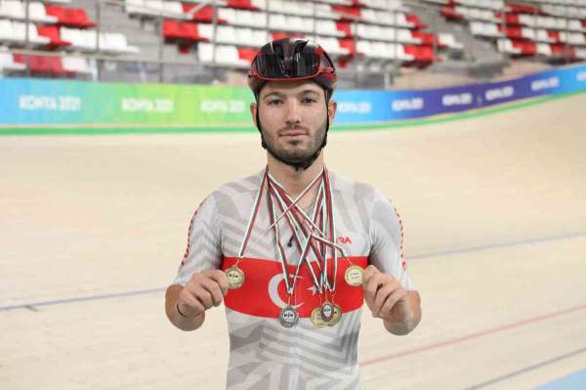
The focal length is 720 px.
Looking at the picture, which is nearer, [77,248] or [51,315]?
[51,315]

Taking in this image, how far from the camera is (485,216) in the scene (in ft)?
23.6

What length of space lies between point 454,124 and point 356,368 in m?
12.0

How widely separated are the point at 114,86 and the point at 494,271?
6.03 m

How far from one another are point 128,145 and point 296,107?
7.82 metres

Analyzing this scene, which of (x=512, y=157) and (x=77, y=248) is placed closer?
(x=77, y=248)

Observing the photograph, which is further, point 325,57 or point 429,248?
point 429,248

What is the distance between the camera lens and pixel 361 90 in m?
12.2

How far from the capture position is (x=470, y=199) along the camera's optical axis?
7906 millimetres

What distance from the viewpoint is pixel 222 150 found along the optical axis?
932 cm

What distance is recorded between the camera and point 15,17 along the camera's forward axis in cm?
955

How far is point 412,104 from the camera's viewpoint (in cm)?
1312

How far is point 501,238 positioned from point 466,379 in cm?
334

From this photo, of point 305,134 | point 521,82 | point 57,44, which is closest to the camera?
point 305,134

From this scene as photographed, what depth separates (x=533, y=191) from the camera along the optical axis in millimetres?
8562

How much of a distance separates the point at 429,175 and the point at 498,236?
2.68 metres

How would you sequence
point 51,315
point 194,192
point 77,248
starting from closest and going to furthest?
point 51,315
point 77,248
point 194,192

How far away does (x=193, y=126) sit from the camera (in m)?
10.3

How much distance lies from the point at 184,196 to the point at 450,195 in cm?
306

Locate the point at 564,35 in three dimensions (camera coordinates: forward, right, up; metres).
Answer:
(18.75, 7.03, 4.13)

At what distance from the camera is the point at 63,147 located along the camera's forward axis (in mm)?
8461

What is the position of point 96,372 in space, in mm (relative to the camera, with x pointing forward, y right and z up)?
(2967, -807, -729)

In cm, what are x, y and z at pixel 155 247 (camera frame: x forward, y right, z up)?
(514, -98, -38)
